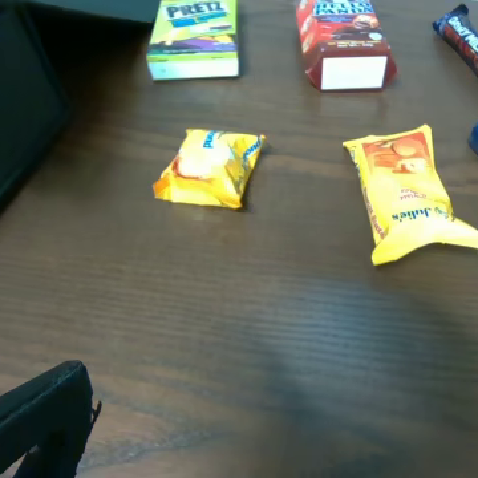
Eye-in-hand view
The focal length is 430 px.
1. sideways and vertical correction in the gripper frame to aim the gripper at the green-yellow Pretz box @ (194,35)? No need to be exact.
Aligning the claw with the green-yellow Pretz box @ (194,35) in the gripper's frame takes 9 centimeters to the left and 8 centimeters up.
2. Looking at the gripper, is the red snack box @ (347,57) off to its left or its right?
Relative to the gripper, the red snack box @ (347,57) is on the right.
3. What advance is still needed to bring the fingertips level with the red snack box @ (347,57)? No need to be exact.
Counting only the direction the gripper points, the red snack box @ (347,57) is ahead of the jaw tips by 32 centimeters.
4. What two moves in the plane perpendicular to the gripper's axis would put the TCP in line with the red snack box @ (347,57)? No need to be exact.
The in-plane displacement from the gripper axis to the red snack box @ (347,57) amounts to 4 centimeters to the right and 6 centimeters up.
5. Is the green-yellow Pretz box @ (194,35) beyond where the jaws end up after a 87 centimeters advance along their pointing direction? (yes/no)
No.
